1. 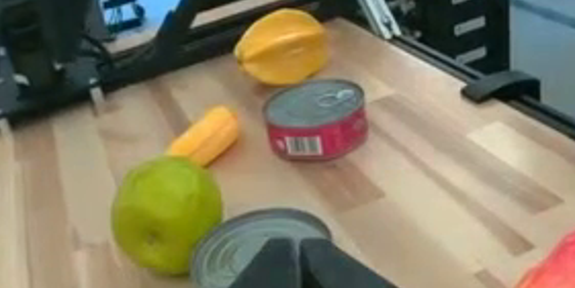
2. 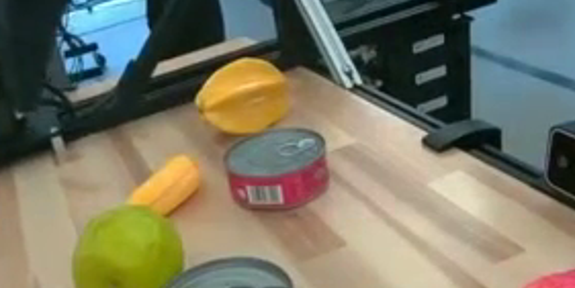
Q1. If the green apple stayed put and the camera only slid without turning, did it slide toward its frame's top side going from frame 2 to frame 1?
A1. no

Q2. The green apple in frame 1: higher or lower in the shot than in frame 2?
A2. higher

